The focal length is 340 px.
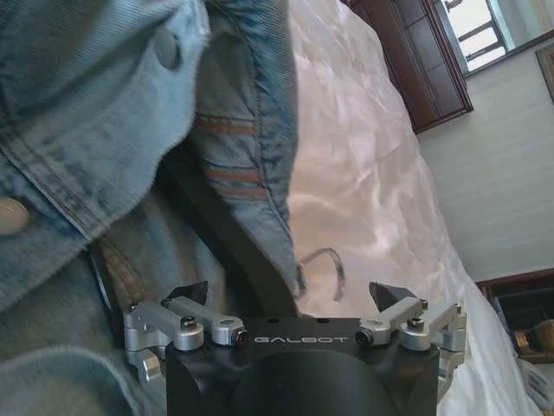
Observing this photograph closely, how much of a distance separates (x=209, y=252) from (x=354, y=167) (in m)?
0.361

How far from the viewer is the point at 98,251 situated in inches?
6.94

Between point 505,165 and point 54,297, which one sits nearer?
point 54,297

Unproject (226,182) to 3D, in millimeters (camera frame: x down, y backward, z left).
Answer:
(-19, -232, 32)

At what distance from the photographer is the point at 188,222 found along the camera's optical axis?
8.91 inches

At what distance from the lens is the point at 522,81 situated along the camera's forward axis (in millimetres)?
2543

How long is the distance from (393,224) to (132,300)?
1.662ft

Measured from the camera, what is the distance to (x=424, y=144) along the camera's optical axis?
9.577 ft

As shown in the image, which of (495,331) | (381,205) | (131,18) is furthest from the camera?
(495,331)

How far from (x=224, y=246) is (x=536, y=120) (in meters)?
3.188

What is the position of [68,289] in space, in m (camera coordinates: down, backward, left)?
(0.038, -0.160, 0.097)

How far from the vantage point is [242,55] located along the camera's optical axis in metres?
0.176

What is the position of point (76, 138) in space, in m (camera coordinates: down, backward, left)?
(-0.032, -0.149, 0.087)

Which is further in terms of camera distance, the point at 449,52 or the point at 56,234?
the point at 449,52

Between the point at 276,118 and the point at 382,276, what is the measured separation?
0.354 m

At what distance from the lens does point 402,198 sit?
30.39 inches

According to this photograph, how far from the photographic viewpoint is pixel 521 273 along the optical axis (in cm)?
280.9

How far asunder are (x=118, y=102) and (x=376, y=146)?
1.945 feet

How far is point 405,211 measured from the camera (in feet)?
2.508

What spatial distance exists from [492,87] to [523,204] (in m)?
0.969

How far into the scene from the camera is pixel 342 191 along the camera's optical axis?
463 millimetres

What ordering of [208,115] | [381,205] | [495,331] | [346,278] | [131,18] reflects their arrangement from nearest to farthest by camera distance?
[131,18] → [208,115] → [346,278] → [381,205] → [495,331]

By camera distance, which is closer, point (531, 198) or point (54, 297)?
point (54, 297)
